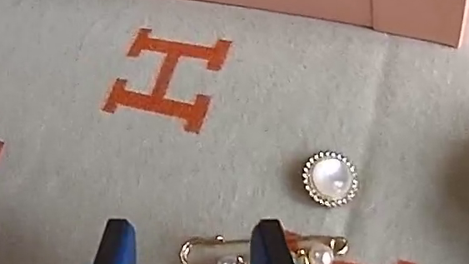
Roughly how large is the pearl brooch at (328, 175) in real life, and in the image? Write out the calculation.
Actual span ≈ 1.9 cm
Edge pixels: (323, 150), (335, 206)
Span in pixels = √((335 - 323)² + (206 - 150)²) = 57 px
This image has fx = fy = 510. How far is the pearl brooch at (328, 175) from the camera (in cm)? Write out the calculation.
Distance from the camera = focal length · actual span / span in pixels = 510 · 1.9 / 57 = 17.0 cm
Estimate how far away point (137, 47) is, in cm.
22.5
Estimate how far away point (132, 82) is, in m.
0.215
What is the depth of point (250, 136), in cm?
18.3
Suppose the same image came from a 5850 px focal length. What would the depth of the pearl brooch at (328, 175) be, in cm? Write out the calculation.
Distance from the camera = focal length · actual span / span in pixels = 5850 · 1.9 / 57 = 195.0 cm
